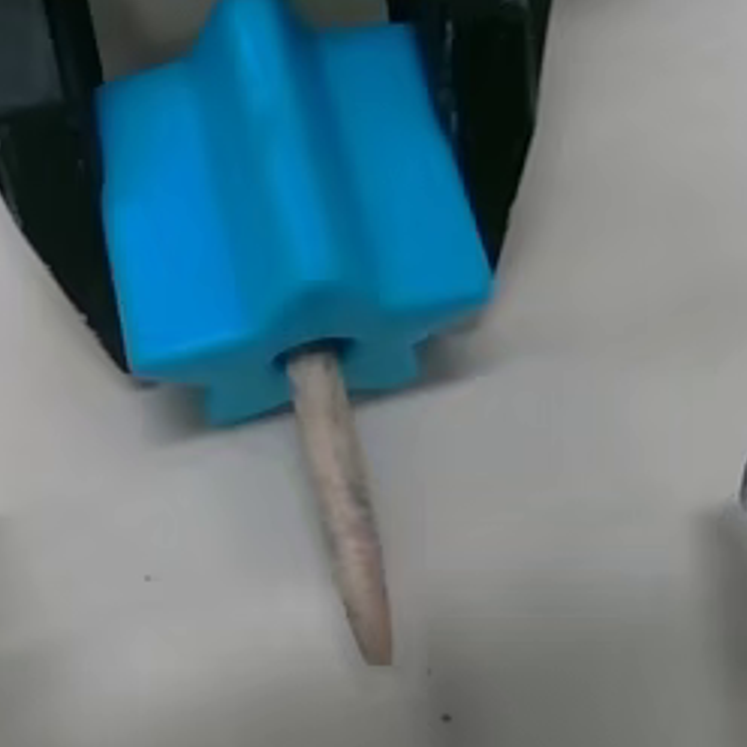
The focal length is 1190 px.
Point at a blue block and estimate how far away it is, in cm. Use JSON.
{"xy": [284, 206], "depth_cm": 9.5}
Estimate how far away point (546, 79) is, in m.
0.126
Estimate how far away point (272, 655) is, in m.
0.108
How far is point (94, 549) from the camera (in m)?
0.112
